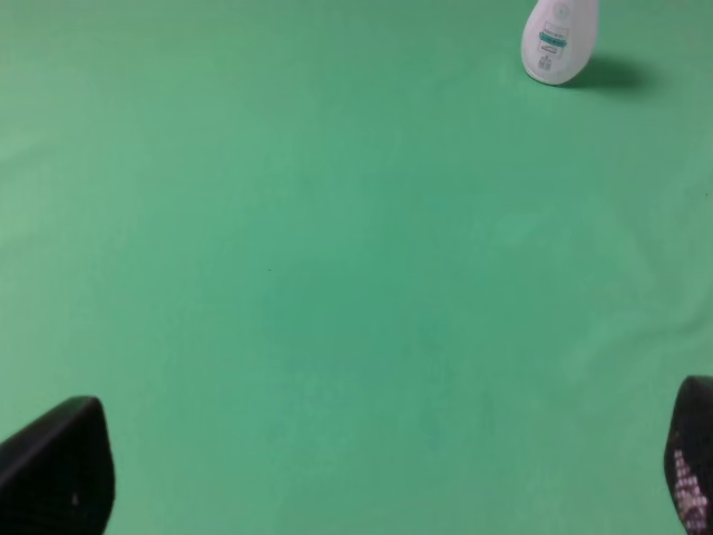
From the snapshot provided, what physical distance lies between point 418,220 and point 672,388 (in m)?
0.16

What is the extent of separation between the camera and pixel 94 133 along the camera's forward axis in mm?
429

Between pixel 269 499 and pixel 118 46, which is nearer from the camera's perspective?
pixel 269 499

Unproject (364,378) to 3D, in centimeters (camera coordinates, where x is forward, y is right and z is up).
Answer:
(32.7, 0.4, -5.5)

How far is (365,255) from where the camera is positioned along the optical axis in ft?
1.23

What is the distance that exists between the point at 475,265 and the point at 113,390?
0.20m

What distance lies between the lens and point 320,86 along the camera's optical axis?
460 millimetres

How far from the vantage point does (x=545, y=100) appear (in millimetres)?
454

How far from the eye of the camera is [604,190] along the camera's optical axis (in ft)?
1.33

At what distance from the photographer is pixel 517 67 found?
47.4cm

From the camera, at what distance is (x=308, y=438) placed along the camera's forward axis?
0.31m

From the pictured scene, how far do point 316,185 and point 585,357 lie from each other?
0.18 metres

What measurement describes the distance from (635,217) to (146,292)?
0.28 metres

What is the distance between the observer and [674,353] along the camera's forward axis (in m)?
0.34

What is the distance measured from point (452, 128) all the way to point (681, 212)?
0.473ft

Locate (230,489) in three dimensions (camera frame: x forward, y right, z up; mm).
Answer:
(293, -54, -97)

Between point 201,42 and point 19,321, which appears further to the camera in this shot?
point 201,42

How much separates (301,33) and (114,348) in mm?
272

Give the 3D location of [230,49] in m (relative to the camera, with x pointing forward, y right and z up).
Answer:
(0.480, -0.088, 0.151)

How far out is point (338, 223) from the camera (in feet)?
1.27

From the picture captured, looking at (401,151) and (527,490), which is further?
(401,151)
